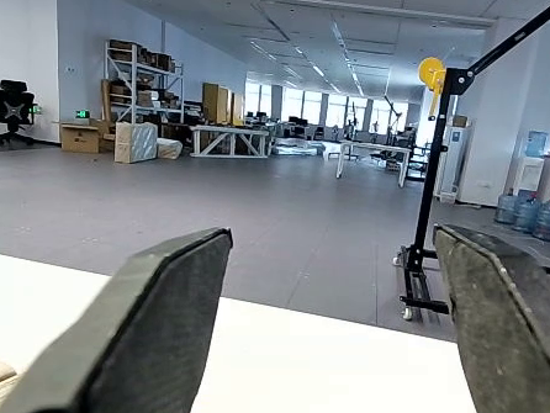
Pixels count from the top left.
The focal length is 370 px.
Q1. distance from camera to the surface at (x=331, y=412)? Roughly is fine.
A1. around 32 cm

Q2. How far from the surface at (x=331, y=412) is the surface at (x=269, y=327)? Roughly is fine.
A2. around 14 cm

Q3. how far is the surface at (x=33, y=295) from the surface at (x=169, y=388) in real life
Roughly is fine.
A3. around 51 cm

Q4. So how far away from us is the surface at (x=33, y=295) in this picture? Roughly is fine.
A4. around 49 cm

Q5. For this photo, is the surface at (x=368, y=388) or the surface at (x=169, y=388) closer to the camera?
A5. the surface at (x=169, y=388)

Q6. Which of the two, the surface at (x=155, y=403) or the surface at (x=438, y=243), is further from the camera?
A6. the surface at (x=438, y=243)

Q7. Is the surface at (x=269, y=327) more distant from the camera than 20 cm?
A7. yes

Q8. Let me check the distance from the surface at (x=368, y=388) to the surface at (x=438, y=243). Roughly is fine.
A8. around 31 cm

